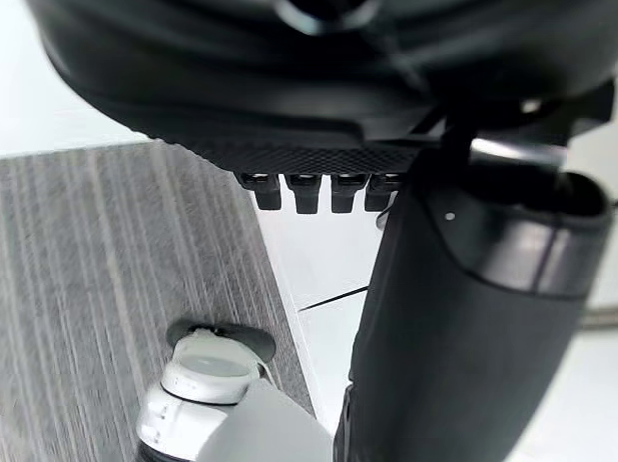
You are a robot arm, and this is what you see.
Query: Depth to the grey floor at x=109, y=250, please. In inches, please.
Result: 22.3 in.
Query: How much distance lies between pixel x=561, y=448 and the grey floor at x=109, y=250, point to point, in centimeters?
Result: 65.3 cm.
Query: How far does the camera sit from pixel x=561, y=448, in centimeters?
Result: 12.5 cm.
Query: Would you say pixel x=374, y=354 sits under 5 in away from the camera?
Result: Yep.
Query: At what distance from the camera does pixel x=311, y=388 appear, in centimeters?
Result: 57.0 cm.
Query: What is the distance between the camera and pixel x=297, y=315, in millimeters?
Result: 527 mm.
